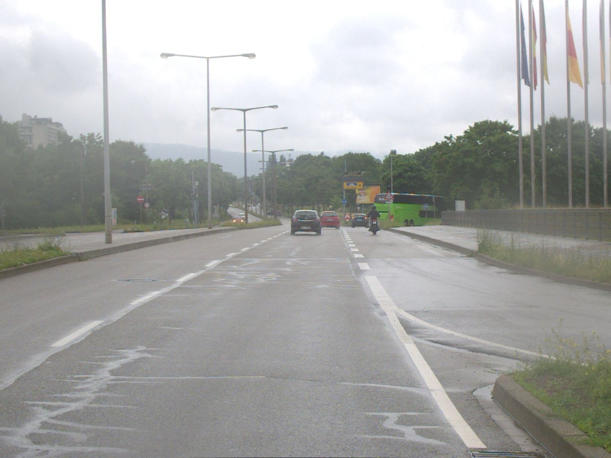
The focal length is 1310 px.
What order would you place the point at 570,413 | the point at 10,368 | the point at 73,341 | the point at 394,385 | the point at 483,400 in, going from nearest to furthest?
the point at 570,413, the point at 483,400, the point at 394,385, the point at 10,368, the point at 73,341

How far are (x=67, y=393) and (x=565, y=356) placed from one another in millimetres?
4084

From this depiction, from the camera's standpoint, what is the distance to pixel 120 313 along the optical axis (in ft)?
56.8

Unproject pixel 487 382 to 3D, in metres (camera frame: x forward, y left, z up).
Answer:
(11.19, -1.55, -1.30)

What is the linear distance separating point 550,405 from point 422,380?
2.04 meters

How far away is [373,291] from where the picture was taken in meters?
22.7

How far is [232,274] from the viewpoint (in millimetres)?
26739

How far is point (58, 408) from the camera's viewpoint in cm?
946

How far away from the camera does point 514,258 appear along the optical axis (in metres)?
32.6

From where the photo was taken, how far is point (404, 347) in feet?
44.8

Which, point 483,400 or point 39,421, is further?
point 483,400

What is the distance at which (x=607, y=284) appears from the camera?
24929mm

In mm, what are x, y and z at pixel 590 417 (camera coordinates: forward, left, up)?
(8442, -1833, -1204)

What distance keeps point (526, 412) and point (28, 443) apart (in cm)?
346

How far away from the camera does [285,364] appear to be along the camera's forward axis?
40.3ft

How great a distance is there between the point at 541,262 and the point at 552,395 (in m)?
20.8

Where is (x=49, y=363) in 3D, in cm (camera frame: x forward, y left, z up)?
(1183, 232, -121)

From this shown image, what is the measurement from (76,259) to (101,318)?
1530 centimetres

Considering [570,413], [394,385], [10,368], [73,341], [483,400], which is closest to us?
[570,413]

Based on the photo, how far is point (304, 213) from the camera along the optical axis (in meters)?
72.7

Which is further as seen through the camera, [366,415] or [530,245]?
[530,245]

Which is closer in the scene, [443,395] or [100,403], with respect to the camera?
[100,403]

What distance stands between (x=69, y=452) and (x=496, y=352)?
21.0 ft
